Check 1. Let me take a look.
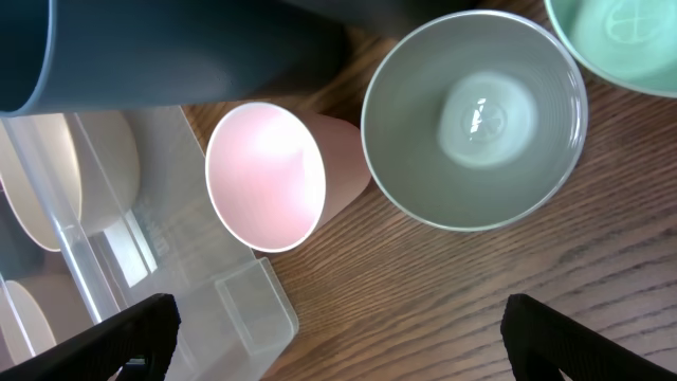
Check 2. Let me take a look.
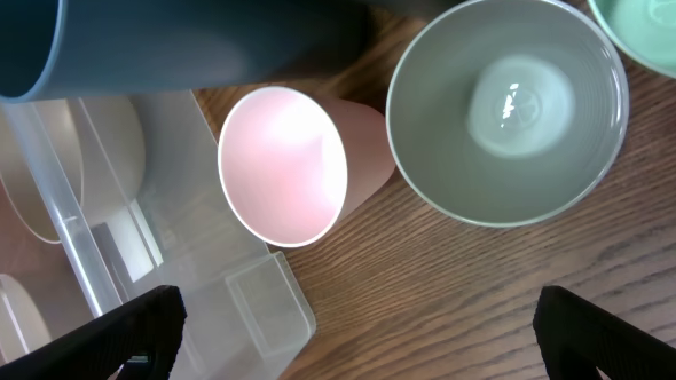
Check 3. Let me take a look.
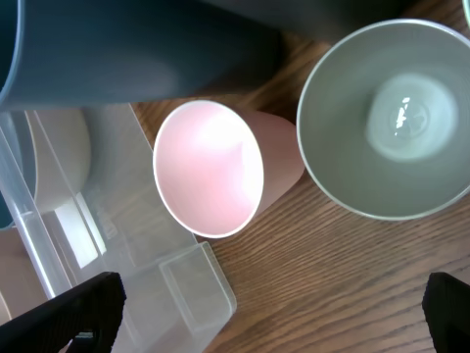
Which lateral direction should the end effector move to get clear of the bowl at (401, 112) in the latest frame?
left
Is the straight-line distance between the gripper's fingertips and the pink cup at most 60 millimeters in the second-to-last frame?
No.
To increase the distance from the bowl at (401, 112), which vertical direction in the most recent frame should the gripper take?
down
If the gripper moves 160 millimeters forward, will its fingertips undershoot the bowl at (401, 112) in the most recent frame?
No.
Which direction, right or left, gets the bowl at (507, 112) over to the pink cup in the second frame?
left
